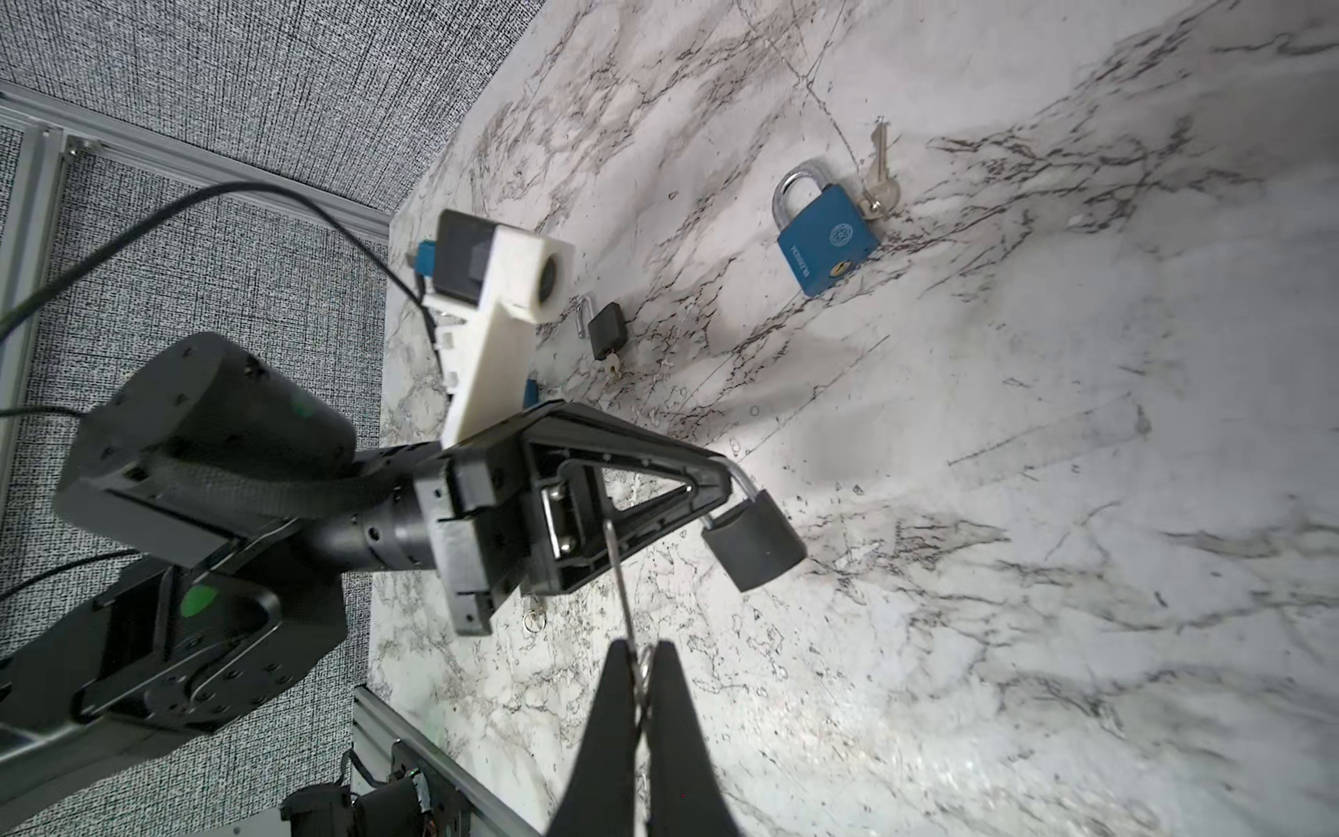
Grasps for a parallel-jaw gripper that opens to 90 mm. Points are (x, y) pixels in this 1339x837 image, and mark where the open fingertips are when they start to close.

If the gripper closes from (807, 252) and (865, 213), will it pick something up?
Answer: No

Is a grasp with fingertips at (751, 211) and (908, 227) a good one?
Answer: No

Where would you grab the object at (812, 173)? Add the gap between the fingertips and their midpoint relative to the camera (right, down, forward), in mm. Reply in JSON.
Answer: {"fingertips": [[779, 262], [893, 186]], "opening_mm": 60, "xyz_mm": [89, -80, 230]}

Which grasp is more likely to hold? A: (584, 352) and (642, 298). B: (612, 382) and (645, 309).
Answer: A

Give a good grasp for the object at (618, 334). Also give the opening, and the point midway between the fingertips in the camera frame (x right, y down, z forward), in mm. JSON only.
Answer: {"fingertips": [[589, 354], [640, 309]], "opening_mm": 61, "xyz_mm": [-28, -47, 346]}

